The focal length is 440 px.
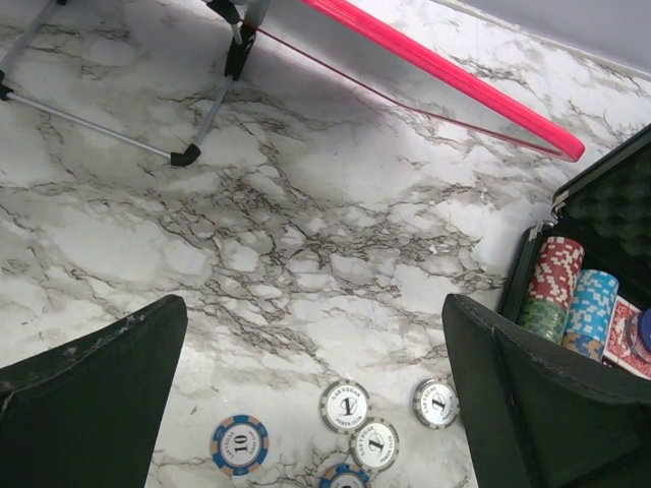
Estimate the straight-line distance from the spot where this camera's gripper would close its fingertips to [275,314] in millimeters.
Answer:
204

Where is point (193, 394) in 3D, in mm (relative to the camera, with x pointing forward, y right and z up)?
(314, -94, -107)

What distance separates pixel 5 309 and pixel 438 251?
0.340 metres

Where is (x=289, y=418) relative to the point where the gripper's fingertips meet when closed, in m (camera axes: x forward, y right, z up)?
(0.178, -0.024, -0.109)

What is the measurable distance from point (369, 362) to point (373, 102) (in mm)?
251

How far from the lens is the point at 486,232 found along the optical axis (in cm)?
42.8

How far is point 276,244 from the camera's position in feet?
1.196

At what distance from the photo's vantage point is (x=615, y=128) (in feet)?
1.752

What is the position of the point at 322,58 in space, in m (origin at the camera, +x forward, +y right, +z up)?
(0.432, -0.002, 0.182)

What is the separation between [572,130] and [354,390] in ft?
1.319

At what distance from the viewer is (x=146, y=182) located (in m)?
0.350

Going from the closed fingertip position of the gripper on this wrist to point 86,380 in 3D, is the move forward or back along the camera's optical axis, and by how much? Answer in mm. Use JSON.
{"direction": "back", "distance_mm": 60}

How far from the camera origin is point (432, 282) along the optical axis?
1.297ft

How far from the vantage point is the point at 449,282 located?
15.74 inches

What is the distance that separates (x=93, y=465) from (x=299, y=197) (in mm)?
305

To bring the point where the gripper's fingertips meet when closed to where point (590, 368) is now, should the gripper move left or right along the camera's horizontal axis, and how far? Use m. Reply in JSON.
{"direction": "right", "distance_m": 0.054}

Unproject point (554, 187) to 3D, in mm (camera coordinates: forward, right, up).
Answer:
(473, 251, 62)

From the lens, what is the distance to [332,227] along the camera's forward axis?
1.257 feet

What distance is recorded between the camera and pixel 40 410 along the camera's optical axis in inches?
2.95

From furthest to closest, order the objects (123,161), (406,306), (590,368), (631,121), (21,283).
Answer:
(631,121)
(406,306)
(123,161)
(21,283)
(590,368)

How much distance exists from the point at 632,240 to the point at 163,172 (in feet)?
1.401

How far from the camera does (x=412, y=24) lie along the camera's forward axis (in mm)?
485

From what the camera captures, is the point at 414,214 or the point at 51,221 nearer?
the point at 51,221

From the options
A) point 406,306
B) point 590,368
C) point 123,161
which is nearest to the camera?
point 590,368

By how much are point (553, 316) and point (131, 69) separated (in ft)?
1.352

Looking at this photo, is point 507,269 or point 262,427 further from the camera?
point 507,269

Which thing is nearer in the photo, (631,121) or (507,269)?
(507,269)
